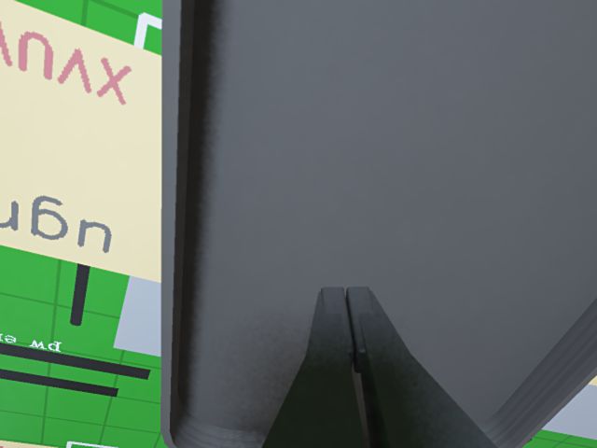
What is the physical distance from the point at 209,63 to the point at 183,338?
11.3 cm

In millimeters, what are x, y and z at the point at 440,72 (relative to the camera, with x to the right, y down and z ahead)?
(39, -41, 113)

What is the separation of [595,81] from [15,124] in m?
0.165

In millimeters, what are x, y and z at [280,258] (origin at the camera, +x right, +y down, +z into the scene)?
(-7, 12, 150)

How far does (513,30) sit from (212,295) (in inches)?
5.06

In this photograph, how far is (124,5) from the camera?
103 mm

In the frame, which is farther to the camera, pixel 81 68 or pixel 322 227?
pixel 322 227

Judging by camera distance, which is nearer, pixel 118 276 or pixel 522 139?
pixel 522 139

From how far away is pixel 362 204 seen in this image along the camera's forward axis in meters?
0.138

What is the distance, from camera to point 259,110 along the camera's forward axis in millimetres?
117

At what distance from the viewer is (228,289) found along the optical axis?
0.519 ft

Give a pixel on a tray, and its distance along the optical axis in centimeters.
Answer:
[379,195], 13.6 centimeters

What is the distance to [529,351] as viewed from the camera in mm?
191

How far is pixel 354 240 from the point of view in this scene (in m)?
0.147

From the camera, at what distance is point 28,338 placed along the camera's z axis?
17.4 centimetres

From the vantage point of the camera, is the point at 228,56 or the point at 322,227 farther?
the point at 322,227

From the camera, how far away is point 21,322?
0.550 ft

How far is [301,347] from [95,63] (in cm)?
13.2
